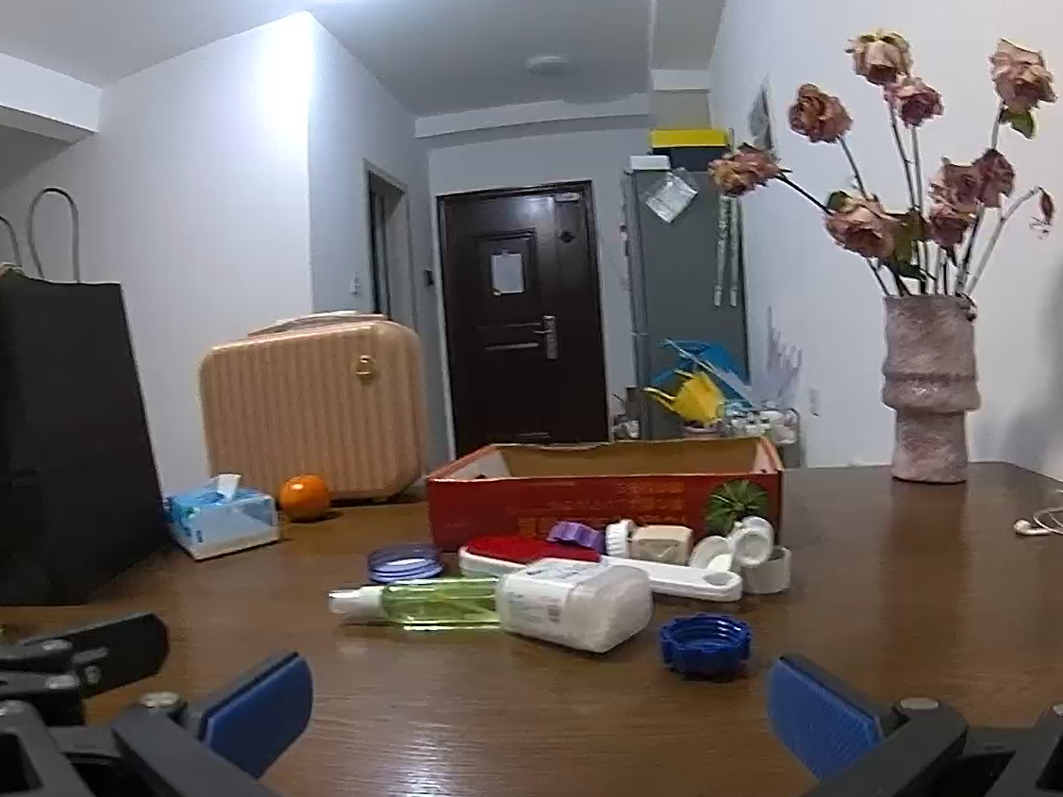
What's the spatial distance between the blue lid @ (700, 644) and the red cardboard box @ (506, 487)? 11.8 inches
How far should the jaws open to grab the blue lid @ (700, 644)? 2.0 inches
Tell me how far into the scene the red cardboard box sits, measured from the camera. 25.3 inches
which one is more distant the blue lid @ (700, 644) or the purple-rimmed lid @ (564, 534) the purple-rimmed lid
